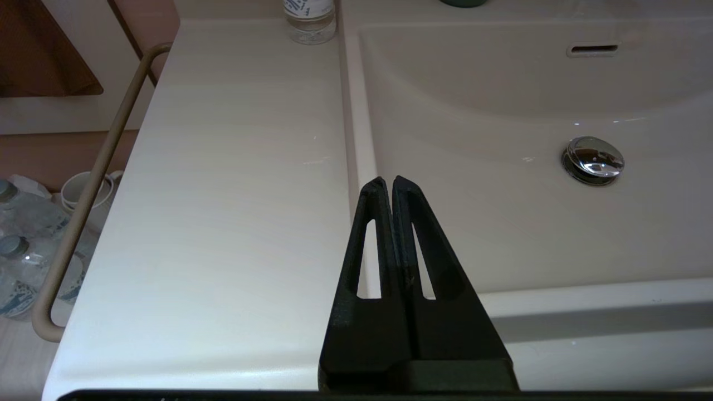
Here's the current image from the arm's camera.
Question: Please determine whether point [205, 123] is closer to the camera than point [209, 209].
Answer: No.

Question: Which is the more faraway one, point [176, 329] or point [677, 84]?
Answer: point [677, 84]

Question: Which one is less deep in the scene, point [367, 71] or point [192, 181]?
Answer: point [192, 181]

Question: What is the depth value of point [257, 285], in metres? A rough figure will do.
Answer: 0.28

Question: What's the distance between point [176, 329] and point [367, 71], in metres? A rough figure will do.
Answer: 0.31

